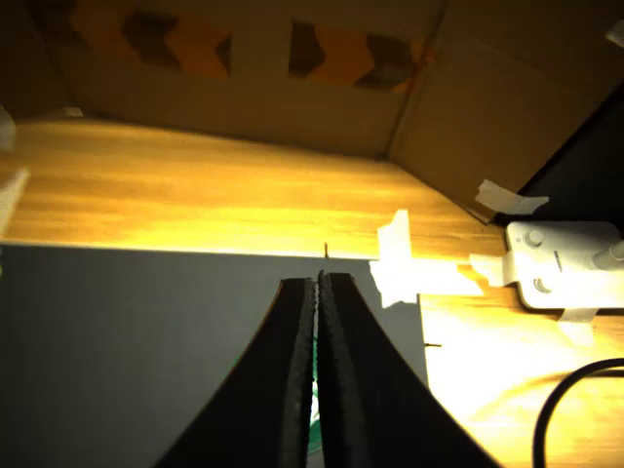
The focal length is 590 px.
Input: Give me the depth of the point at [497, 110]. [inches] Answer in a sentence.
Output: Its depth is about 13.1 inches.
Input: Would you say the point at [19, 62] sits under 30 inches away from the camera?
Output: yes
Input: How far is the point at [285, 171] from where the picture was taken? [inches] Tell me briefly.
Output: Estimated at 16.1 inches.
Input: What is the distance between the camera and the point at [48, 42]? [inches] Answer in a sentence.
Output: The point at [48, 42] sits about 13.9 inches away.
